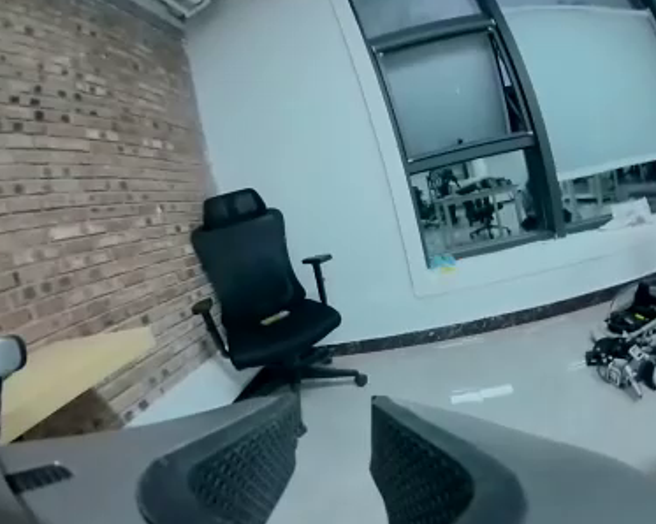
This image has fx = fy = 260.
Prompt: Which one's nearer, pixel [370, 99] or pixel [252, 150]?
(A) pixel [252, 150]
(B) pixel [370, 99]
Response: (B) pixel [370, 99]

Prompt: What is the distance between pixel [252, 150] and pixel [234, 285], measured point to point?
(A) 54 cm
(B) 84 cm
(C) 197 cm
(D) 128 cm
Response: (B) 84 cm

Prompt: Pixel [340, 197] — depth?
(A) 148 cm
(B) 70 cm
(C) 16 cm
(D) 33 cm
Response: (A) 148 cm

